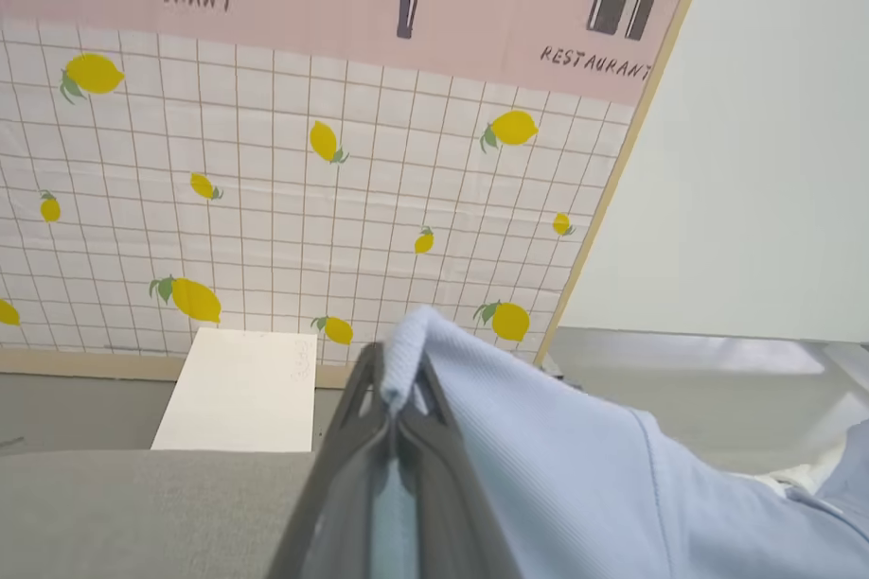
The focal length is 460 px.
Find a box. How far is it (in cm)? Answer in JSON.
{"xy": [239, 393], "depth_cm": 74.9}
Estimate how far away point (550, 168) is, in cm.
74.0
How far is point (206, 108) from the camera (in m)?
0.644
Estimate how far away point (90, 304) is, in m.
0.815
